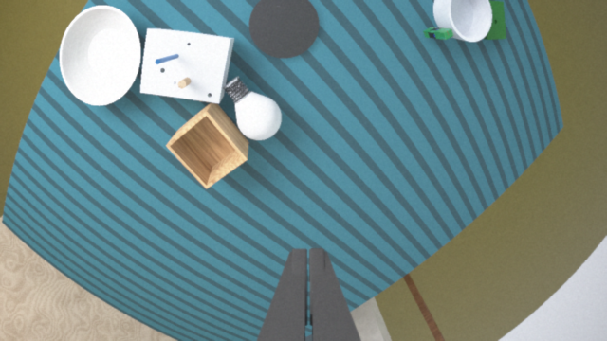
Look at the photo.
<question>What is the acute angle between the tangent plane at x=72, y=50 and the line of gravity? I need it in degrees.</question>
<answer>38</answer>
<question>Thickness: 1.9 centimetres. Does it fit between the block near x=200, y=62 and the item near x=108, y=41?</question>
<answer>No.</answer>
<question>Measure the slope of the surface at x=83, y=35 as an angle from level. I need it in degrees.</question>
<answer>43</answer>
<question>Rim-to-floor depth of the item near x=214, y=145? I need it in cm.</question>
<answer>5.5</answer>
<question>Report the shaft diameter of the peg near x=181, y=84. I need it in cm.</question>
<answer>1.0</answer>
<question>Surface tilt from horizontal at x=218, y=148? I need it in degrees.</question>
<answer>0</answer>
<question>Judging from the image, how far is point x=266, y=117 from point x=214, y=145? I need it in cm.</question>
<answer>10.5</answer>
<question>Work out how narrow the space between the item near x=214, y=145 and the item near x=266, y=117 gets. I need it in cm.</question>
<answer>1.0</answer>
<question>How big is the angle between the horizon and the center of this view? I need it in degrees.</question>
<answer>62</answer>
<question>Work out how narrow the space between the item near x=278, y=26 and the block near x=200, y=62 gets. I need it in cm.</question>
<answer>2.1</answer>
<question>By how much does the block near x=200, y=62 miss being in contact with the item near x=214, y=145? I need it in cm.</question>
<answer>0.8</answer>
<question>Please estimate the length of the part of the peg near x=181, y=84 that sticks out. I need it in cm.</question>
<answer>2.4</answer>
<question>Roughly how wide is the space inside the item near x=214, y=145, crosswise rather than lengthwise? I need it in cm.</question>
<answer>6.3</answer>
